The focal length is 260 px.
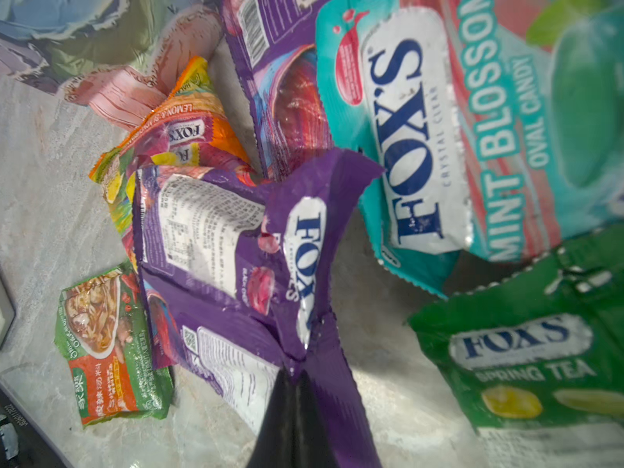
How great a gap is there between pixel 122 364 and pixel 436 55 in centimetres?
27.8

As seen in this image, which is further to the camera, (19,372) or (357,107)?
(19,372)

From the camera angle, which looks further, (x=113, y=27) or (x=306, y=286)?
(x=113, y=27)

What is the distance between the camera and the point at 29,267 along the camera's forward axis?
0.287 meters

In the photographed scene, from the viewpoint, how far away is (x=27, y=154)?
0.290m

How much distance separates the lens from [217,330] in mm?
109

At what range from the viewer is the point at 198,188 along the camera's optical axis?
0.124 metres

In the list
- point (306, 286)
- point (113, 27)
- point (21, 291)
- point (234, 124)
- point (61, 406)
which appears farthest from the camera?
point (21, 291)

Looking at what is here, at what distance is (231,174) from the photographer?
0.423ft

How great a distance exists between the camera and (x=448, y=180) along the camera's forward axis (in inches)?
3.94

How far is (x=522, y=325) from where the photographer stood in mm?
105

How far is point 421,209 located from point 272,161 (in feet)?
0.286

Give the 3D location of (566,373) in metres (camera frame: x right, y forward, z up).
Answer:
(0.085, 0.095, -0.044)

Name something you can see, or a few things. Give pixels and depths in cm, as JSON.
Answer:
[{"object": "purple packet", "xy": [295, 250], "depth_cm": 8.4}, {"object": "teal packet", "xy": [445, 141], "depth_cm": 10.1}]

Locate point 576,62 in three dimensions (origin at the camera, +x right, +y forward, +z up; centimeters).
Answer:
(8.2, 8.9, 5.0)

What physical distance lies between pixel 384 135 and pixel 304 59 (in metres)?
0.059

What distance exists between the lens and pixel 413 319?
0.118 m

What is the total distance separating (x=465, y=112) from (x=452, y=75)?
0.046ft
